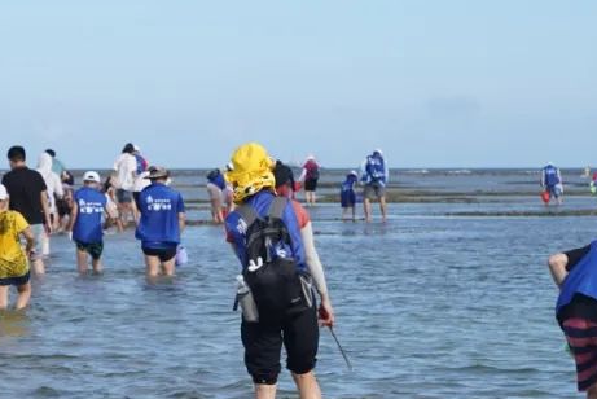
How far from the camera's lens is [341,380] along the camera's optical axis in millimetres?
12652

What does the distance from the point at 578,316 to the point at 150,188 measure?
12138mm

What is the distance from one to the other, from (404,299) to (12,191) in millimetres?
5507

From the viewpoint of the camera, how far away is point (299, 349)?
9.86 meters

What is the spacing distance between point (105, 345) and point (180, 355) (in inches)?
41.4

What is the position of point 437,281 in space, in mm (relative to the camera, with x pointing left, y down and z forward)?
(-2063, 1233, 23236)

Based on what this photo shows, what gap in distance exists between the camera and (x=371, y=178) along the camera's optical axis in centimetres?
4324

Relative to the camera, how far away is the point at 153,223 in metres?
22.2

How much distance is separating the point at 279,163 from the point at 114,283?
40.2 feet

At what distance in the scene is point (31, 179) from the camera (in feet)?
68.3

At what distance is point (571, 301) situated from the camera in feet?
31.6

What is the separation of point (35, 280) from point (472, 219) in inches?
1065

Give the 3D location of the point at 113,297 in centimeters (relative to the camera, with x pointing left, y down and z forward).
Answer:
(241, 127, 1991)

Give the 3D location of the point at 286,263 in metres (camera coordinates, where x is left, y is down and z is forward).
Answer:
(0.07, 0.40, 9.57)

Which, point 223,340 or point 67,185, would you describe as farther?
point 67,185

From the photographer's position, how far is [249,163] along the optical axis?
9.75 metres

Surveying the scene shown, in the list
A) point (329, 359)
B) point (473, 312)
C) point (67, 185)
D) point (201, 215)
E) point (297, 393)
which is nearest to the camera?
point (297, 393)

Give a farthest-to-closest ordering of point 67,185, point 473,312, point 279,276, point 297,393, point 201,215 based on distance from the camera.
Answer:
1. point 201,215
2. point 67,185
3. point 473,312
4. point 297,393
5. point 279,276

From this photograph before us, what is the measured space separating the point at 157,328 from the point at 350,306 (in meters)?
3.55

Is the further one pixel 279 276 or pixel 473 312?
pixel 473 312

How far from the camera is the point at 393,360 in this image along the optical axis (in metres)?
13.9

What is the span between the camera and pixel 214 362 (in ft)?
45.1
